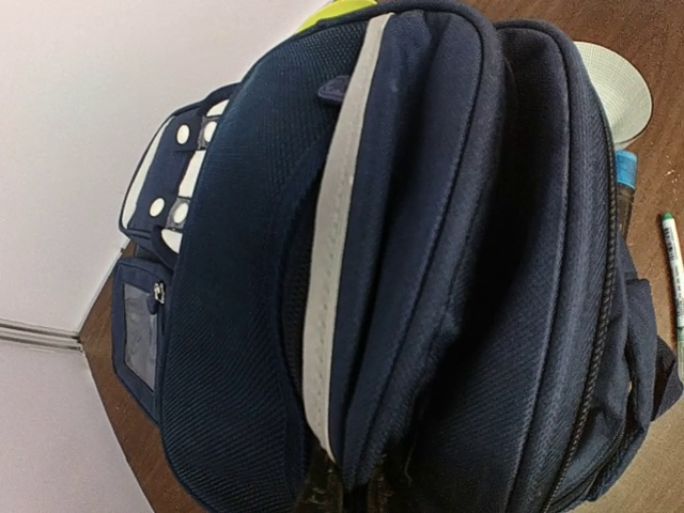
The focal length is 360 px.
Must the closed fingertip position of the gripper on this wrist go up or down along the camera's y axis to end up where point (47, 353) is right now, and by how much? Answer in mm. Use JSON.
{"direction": "down", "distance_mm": 96}

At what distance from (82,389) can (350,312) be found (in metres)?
0.618

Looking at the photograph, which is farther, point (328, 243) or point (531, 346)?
point (328, 243)

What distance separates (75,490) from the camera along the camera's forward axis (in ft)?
1.054

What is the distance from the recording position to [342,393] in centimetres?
7.6

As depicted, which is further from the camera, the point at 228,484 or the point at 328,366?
the point at 228,484

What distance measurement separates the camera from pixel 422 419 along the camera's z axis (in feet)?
0.242

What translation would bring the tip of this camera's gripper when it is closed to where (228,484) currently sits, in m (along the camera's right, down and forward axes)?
(-0.043, 0.022, 0.011)

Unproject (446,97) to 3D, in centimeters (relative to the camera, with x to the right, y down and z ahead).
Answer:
(2.2, -3.9, 7.5)

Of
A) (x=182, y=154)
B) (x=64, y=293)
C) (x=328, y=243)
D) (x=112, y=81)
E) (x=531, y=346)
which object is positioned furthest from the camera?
(x=64, y=293)

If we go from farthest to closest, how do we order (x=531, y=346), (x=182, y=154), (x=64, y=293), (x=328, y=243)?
(x=64, y=293) → (x=182, y=154) → (x=328, y=243) → (x=531, y=346)

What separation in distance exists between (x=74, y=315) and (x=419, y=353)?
0.685 meters

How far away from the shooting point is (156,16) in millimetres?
332

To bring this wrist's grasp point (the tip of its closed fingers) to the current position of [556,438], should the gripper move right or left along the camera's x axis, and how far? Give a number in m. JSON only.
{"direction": "right", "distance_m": 0.041}

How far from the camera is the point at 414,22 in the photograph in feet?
0.282

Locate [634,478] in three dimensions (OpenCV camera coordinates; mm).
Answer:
(217, 161, 184)

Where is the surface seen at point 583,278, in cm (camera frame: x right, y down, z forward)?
(4.6, 0.2, 6.1)

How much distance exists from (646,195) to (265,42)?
0.521 metres

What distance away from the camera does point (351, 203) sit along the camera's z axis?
0.082 meters

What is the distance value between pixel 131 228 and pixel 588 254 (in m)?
0.293

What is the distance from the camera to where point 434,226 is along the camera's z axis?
0.232ft

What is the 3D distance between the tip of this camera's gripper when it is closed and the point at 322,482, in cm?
2.6

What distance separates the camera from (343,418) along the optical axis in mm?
76

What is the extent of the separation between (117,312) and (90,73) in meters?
0.316

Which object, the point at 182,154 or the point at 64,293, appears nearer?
the point at 182,154

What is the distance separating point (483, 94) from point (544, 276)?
42 mm

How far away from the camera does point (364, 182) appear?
0.081 meters
